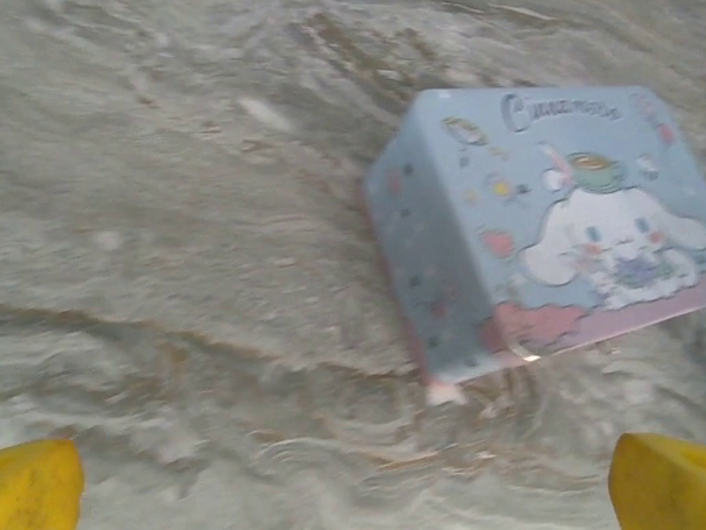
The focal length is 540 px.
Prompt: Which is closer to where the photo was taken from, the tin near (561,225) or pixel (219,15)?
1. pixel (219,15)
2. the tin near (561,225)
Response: 2. the tin near (561,225)

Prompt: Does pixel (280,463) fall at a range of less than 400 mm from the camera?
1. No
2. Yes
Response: 2. Yes

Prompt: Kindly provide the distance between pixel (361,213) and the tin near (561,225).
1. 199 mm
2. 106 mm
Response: 2. 106 mm

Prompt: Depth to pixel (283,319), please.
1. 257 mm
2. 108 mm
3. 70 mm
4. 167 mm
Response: 1. 257 mm

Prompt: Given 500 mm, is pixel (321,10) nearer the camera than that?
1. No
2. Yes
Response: 2. Yes

